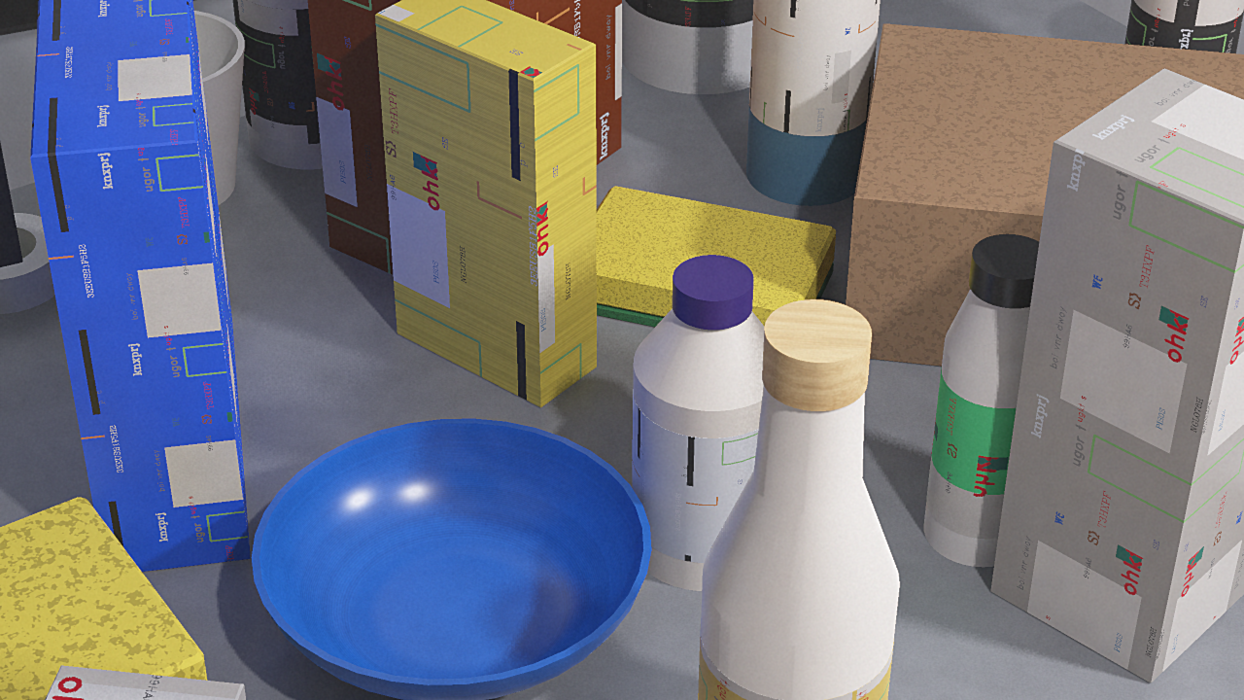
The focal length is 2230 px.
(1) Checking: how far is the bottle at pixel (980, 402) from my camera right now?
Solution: About 33.1 inches.
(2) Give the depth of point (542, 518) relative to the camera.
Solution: About 35.1 inches.
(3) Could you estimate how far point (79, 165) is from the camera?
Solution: About 30.3 inches.
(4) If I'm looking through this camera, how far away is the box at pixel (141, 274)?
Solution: About 31.5 inches.
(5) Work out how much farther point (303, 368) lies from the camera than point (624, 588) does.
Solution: About 5.8 inches.
